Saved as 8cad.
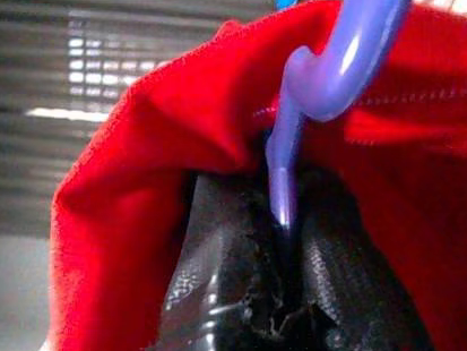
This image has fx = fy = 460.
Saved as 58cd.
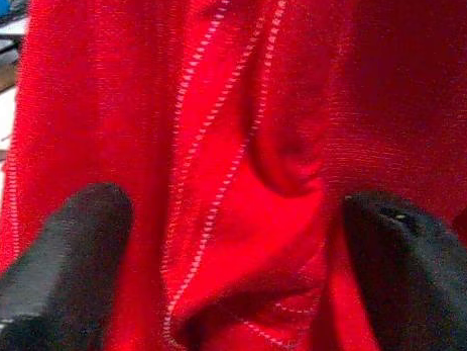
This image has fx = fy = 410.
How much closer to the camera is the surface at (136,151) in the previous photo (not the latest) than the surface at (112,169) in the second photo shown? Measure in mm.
27 millimetres

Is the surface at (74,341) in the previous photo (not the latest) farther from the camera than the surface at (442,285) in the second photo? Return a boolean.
true

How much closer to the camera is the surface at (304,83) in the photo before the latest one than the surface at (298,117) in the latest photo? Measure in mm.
24 millimetres

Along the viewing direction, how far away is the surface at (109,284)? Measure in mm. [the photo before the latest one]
89 millimetres

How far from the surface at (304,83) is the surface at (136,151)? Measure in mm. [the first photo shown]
34 millimetres

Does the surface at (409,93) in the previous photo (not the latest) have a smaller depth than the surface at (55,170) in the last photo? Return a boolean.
true

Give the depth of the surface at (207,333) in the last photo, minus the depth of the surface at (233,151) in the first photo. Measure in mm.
24 millimetres

